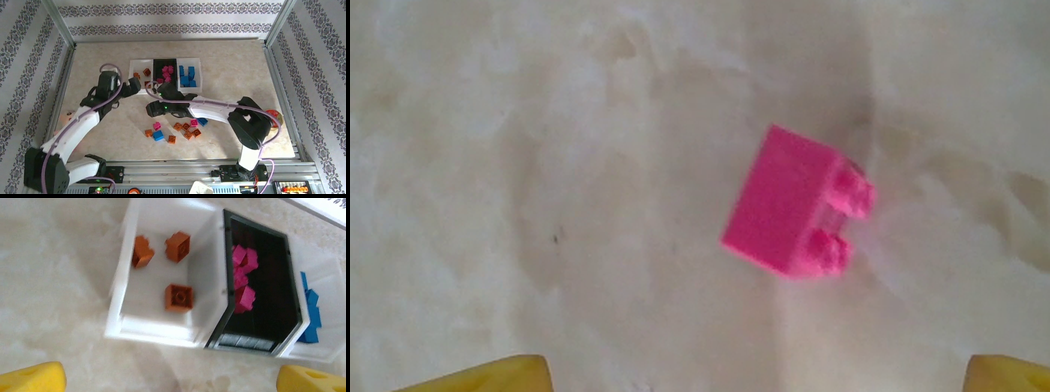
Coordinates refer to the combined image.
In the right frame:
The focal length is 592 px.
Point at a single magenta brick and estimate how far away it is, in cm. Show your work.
Pixel: (798, 204)
Endpoints: (775, 271), (828, 147)
Apparent size = √((828 - 775)² + (271 - 147)²) = 135 px
Real size ≈ 3.1 cm
Depth = focal length · real size / apparent size = 592 · 3.1 / 135 = 13.6 cm
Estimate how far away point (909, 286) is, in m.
0.153
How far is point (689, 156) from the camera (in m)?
0.182
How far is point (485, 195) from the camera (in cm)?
21.0
